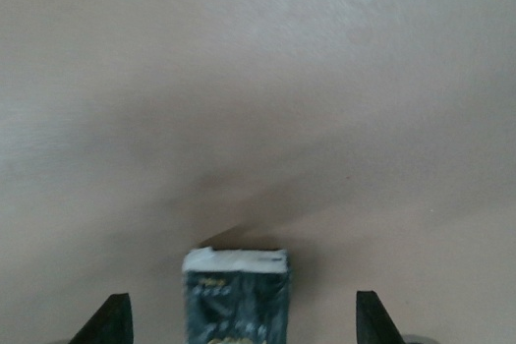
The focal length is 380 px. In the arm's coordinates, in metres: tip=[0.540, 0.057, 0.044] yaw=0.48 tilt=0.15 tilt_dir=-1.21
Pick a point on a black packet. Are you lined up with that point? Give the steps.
Black packet: pixel (235, 289)
Going straight down, the gripper lands at: (248, 264)
Offset right in the image ~ -0.006 m
Offset up in the image ~ -0.012 m
Image right, in the arm's axes = (cos(yaw), sin(yaw)) = (cos(0.48), sin(0.48)) = (0.887, 0.462)
Image up, in the arm's axes = (-sin(yaw), cos(yaw)) = (-0.462, 0.887)
Move = offset right * image right + offset up * image up = -0.006 * (0.887, 0.462) + (-0.012) * (-0.462, 0.887) = (0.000, -0.013) m
Goal = tip + move = (0.540, 0.057) + (0.000, -0.013) = (0.540, 0.044) m
Distance to move = sqrt(0.000**2 + (-0.013)**2) = 0.013 m
Lined up (within 0.02 m)? 0.013 < 0.02, so yes
